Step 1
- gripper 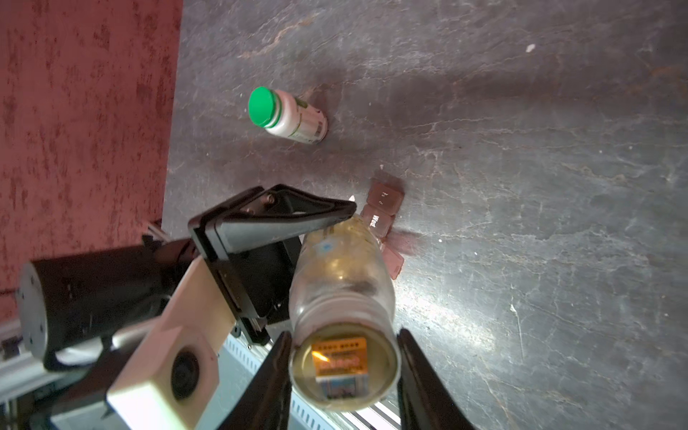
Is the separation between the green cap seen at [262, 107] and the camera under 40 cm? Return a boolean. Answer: true
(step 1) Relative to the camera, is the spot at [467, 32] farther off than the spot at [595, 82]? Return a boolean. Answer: true
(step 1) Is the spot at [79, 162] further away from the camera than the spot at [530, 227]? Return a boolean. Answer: true
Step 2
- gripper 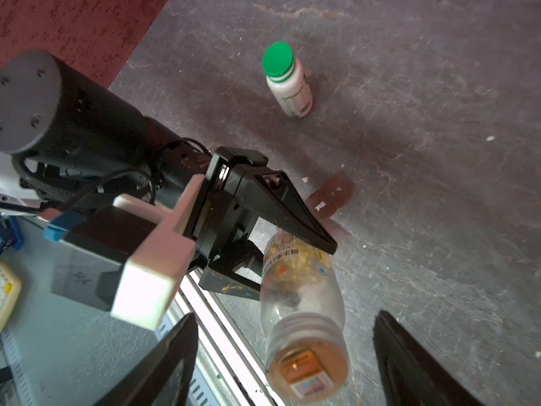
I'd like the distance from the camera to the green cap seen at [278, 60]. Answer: about 27 cm
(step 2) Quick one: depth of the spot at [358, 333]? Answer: about 31 cm
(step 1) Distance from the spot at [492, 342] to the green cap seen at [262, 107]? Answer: about 35 cm
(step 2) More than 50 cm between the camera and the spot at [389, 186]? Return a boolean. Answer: false
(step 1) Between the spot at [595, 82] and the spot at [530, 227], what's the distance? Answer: about 13 cm
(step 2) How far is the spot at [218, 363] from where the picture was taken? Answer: about 37 cm
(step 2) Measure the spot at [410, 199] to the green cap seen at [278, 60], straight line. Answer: about 24 cm
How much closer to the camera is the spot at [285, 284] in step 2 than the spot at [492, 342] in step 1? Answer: 14 cm
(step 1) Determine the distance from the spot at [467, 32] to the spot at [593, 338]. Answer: about 31 cm
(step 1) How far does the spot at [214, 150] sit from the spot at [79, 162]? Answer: about 29 cm
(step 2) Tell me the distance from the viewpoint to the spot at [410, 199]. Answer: about 30 cm
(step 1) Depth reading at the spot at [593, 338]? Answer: about 23 cm
